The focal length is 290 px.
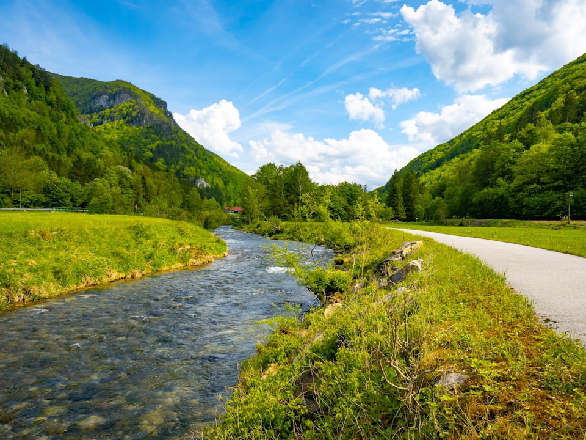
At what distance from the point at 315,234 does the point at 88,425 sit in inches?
315

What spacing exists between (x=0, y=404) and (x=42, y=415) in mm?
1145

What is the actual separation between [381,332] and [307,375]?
173cm

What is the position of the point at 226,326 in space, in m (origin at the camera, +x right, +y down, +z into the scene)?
(-2.44, 3.94, 10.74)

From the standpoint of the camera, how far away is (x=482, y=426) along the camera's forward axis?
117 inches

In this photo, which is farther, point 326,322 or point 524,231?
point 524,231

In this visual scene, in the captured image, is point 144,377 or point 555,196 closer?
point 144,377

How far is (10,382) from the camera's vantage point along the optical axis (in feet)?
23.2

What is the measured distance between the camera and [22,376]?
23.9 ft

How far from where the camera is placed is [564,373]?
3480mm

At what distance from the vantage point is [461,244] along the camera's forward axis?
18451 millimetres

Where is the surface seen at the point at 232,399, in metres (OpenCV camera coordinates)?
(-1.14, 3.39, 5.50)

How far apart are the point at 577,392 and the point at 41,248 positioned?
2207 cm

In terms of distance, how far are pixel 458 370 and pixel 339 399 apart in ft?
5.34

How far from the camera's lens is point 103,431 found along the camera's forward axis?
560 centimetres

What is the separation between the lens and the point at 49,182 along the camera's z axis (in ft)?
233

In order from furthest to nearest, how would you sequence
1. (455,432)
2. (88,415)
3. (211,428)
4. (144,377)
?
(144,377), (88,415), (211,428), (455,432)

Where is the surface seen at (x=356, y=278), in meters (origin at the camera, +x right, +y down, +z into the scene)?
(3.23, 2.98, 14.56)

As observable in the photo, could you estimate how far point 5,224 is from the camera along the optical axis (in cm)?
1798

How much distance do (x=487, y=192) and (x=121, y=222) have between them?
7197 centimetres

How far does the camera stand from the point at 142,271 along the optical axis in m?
19.3

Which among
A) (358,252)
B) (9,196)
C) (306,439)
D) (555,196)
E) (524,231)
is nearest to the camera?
(306,439)

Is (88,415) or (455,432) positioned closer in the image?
(455,432)
